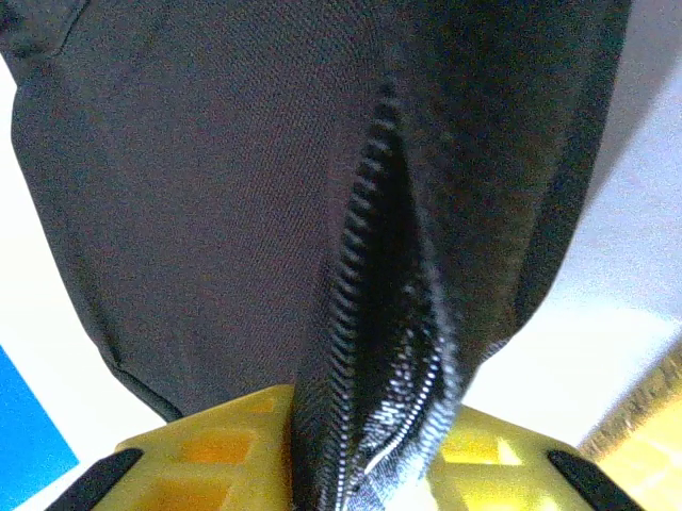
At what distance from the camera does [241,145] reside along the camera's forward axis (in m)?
0.14

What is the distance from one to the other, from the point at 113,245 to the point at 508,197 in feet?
0.74

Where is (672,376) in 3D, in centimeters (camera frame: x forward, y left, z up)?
(8.1, -6.6, -2.4)

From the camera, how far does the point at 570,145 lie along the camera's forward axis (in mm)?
80

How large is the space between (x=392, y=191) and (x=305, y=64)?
0.07m

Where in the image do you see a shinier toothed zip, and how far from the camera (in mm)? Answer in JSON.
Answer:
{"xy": [362, 240], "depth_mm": 55}

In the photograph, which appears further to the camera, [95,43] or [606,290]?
[95,43]

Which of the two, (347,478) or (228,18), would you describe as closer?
(347,478)

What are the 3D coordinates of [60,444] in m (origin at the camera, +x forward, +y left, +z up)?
(0.545, 0.366, -0.252)

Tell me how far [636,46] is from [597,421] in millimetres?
87

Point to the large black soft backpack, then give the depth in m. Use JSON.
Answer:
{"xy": [213, 160], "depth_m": 0.151}

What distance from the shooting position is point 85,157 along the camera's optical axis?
20.4 cm

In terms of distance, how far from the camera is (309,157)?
124 mm

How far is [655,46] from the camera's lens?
6.7 centimetres

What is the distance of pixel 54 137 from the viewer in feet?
0.70

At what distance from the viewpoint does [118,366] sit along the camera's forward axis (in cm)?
29.8

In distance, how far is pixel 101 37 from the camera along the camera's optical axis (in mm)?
162

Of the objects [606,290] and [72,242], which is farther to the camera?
[72,242]
